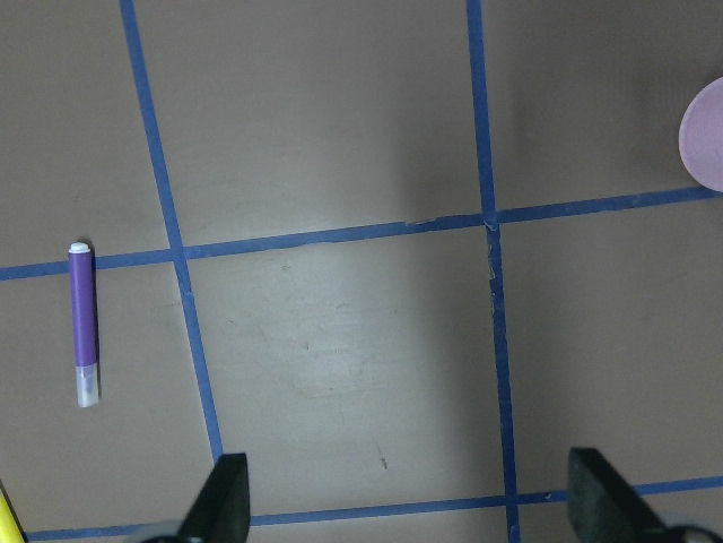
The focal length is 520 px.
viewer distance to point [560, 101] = 369 millimeters
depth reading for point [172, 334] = 421 millimeters
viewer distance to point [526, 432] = 426 millimeters
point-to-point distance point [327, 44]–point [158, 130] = 138 millimeters
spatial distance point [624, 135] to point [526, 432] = 240 millimeters
